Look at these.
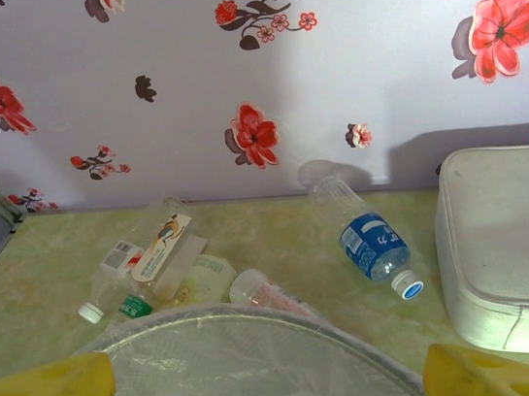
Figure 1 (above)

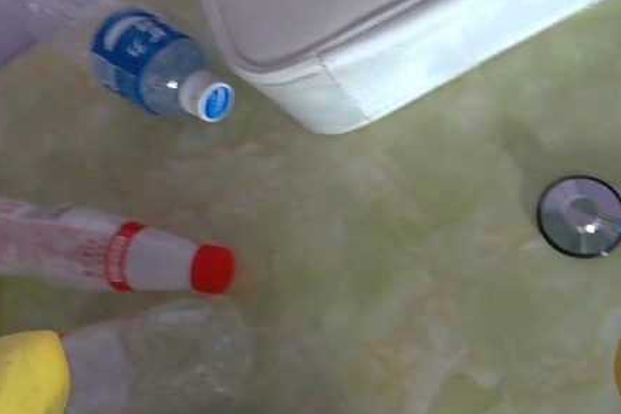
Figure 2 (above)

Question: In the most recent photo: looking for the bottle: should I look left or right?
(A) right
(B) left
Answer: B

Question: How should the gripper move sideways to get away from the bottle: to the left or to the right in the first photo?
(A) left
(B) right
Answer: A

